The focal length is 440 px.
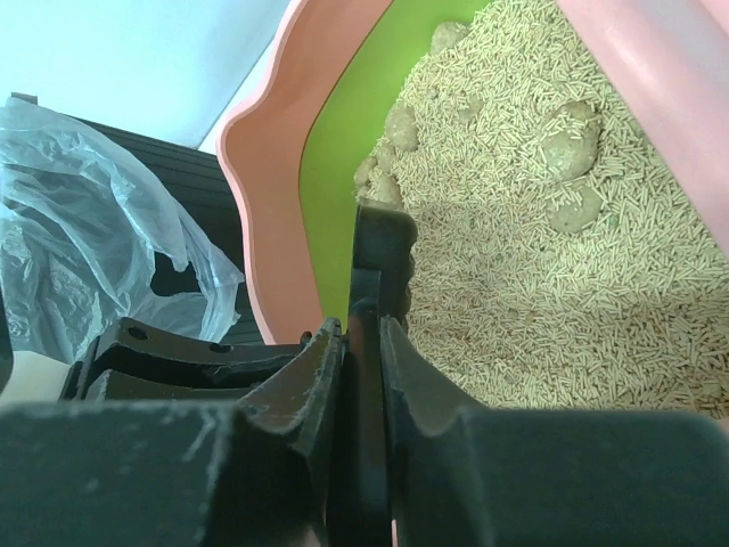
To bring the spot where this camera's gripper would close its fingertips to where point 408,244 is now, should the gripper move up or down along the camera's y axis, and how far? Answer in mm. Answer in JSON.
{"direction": "up", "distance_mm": 31}

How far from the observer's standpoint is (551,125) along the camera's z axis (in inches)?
9.43

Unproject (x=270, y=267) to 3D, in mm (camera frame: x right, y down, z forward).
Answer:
(-65, -6, 302)

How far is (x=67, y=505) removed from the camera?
0.029m

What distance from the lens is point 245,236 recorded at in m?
0.299

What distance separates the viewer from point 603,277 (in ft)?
0.784

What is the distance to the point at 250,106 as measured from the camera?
29.1 cm

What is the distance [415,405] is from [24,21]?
0.734 metres

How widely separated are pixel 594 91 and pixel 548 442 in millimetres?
245

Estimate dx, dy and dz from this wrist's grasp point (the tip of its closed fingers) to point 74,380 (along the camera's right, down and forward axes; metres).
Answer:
(-0.107, 0.021, 0.013)

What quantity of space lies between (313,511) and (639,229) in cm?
21.8

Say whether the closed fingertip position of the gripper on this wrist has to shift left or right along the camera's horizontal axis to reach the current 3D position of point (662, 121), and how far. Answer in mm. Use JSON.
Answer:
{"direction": "right", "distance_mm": 79}

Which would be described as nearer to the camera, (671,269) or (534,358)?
(671,269)

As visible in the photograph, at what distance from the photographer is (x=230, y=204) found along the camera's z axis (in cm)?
36.1

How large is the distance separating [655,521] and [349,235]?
353 millimetres

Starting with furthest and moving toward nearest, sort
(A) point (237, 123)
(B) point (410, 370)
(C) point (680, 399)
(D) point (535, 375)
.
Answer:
(A) point (237, 123), (D) point (535, 375), (C) point (680, 399), (B) point (410, 370)

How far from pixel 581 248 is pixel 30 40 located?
0.721 meters

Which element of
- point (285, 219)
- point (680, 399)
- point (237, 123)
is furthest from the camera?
point (285, 219)

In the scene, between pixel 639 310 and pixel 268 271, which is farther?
pixel 268 271

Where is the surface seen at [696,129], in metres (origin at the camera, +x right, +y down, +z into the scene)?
(0.083, -0.037, 0.111)

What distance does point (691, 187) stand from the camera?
115 mm

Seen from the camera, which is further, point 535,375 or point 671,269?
point 535,375

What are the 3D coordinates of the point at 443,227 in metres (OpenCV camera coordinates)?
(0.054, -0.034, 0.310)

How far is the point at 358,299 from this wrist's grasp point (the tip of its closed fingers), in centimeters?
2.5

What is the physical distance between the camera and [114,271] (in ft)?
0.946

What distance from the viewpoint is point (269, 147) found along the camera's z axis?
1.077 ft
